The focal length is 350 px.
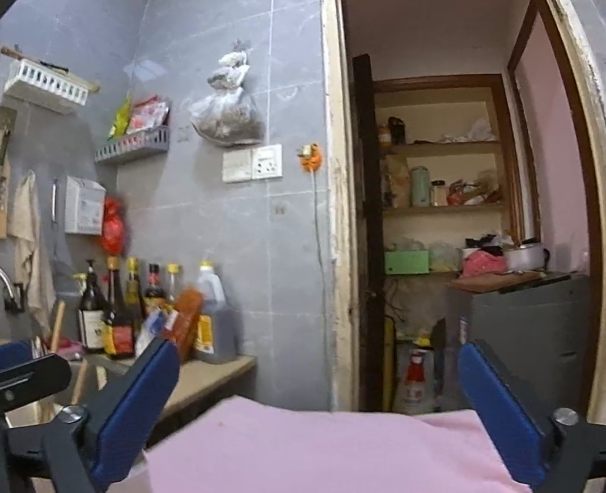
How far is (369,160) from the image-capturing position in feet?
5.35

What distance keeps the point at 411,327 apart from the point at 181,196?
154.8 centimetres

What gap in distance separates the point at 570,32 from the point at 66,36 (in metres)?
1.53

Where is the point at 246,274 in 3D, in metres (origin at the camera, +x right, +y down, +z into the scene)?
(-0.145, 0.072, 0.893)

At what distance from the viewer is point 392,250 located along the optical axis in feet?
6.35

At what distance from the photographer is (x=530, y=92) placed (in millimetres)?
1388

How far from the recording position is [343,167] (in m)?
0.83

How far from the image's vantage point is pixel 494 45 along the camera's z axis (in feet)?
5.69

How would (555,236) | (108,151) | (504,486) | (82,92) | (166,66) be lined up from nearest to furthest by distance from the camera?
1. (504,486)
2. (82,92)
3. (108,151)
4. (166,66)
5. (555,236)

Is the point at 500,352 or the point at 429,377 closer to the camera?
the point at 500,352

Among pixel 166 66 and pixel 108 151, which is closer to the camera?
pixel 108 151

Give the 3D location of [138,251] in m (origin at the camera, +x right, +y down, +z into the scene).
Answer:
(-0.523, 0.017, 1.023)

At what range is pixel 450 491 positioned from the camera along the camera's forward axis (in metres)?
0.28

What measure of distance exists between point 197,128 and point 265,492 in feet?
2.71

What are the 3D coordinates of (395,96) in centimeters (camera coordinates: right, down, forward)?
(59.0, -96.6, 204.2)

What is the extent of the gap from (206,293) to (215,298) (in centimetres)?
2.9

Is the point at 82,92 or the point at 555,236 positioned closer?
the point at 82,92

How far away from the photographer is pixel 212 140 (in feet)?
2.86

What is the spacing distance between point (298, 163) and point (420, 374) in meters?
1.27

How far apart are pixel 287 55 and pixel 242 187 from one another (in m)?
0.40

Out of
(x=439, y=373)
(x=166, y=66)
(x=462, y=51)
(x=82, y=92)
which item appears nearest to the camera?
(x=82, y=92)

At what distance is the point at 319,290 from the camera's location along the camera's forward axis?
2.739ft

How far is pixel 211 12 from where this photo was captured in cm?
97.4
